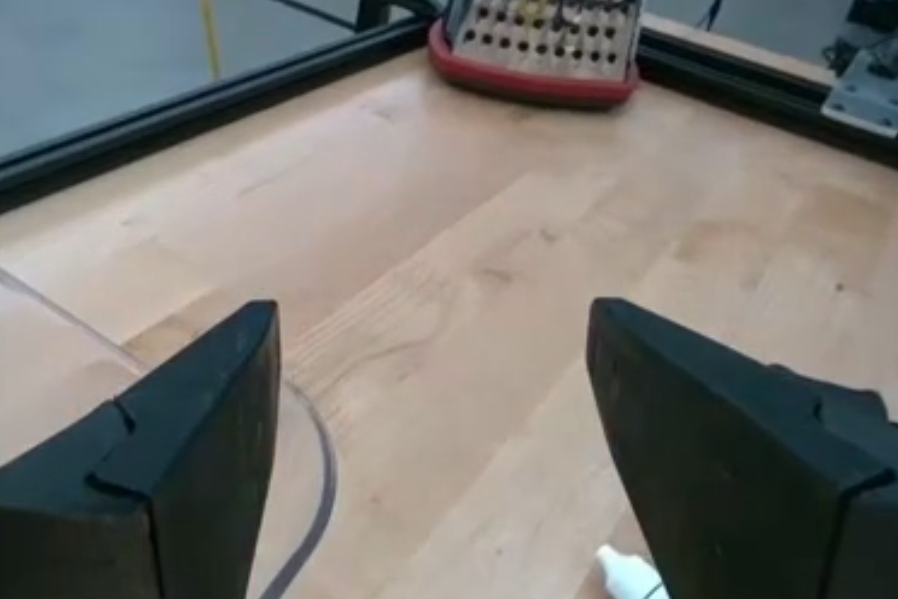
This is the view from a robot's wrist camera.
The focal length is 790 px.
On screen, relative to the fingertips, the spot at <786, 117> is higher.
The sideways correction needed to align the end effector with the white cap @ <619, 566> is 71 millimeters right.
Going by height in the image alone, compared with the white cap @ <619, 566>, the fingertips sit higher.
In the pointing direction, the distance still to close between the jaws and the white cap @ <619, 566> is 92 millimeters.
